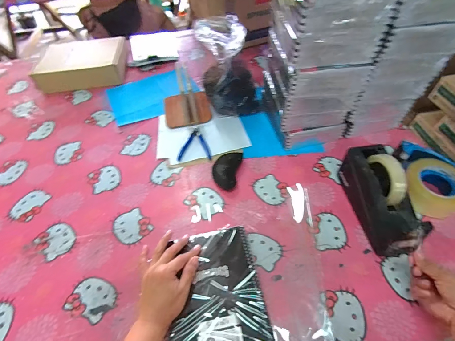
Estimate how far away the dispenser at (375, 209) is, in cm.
49.6
